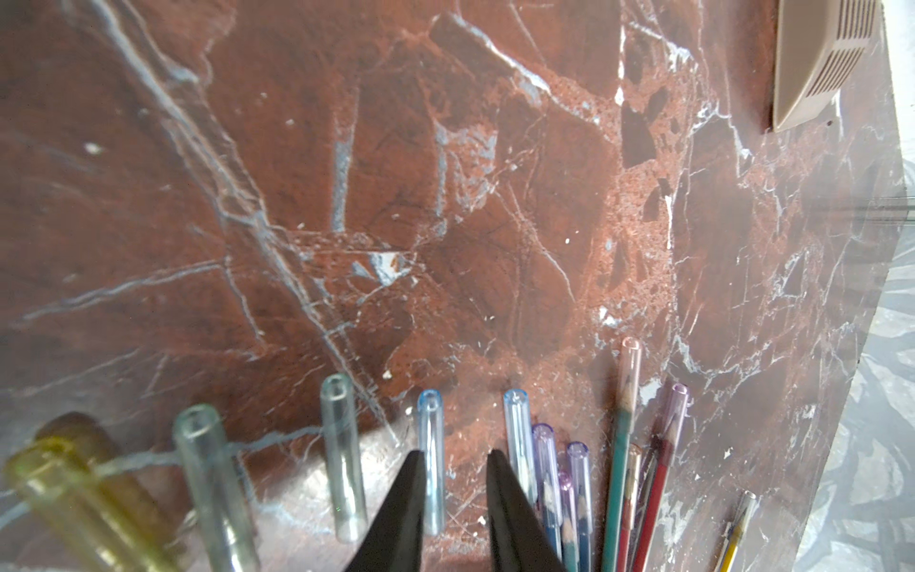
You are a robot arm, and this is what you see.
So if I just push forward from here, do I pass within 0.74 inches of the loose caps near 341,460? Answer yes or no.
No.

